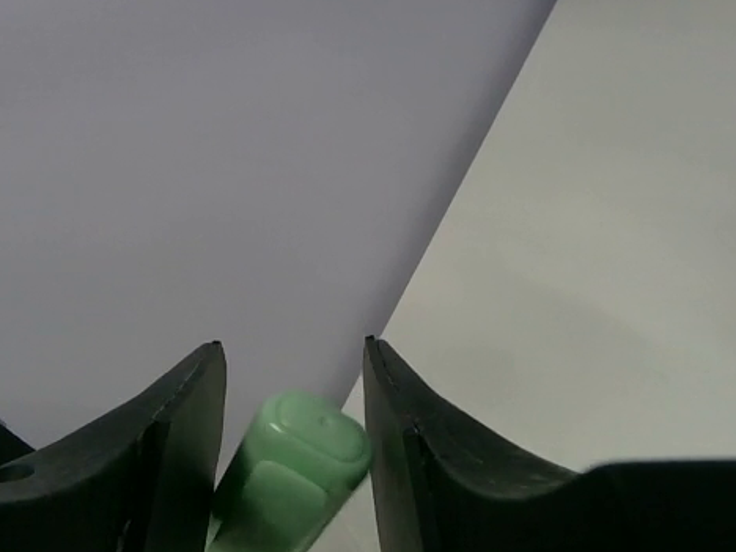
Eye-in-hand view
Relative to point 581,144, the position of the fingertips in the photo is lower.
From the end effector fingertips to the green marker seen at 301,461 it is 4.3 cm.
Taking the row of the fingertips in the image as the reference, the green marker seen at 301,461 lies below it.
